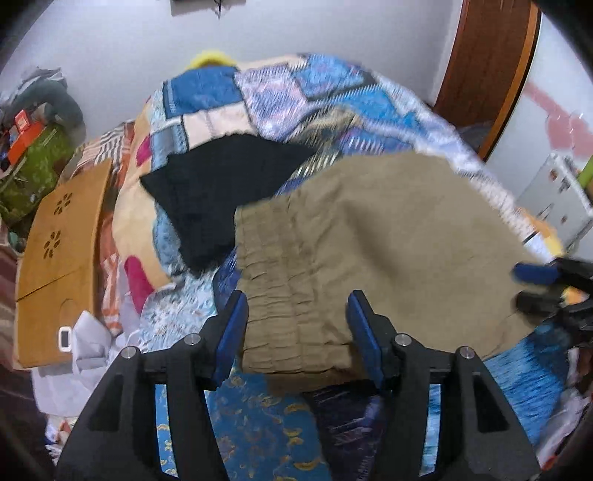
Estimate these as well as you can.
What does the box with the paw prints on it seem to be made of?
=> It seems to be made of cardboard.
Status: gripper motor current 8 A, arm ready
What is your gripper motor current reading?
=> My gripper motor current is 8 A.
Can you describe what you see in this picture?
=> A khaki garment with a gathered band and a black piece of cloth lie on a colourful patchwork bedspread, with a brown box on the left, a door in the background and dark gripper fingers with blue tips in front.
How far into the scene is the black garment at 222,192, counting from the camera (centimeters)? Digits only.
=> 33.9
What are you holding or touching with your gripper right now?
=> Possibly the khaki cloth, but it's unclear
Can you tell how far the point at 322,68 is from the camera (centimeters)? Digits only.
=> 54.2
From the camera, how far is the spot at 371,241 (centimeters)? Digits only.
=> 16.0
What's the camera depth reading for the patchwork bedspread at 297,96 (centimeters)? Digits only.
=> 54.3
